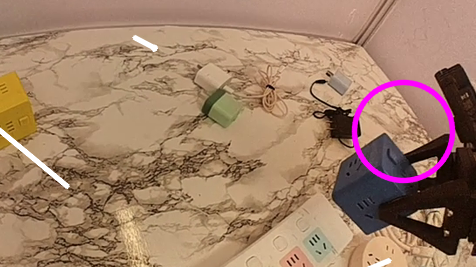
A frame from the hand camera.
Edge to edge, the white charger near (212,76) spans 0.044 m.
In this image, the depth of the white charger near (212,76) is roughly 0.438 m.
